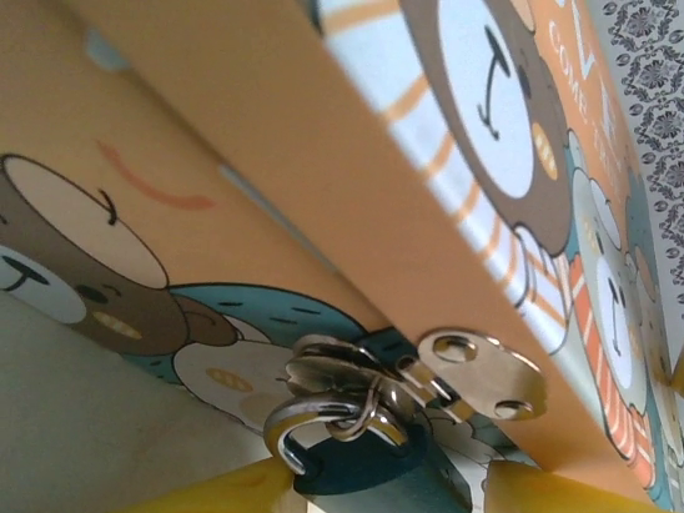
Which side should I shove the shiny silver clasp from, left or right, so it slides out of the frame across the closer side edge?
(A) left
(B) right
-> (A) left
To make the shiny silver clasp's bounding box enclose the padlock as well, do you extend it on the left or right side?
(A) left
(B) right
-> (A) left
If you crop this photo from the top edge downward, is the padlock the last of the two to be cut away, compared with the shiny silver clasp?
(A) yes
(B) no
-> (A) yes
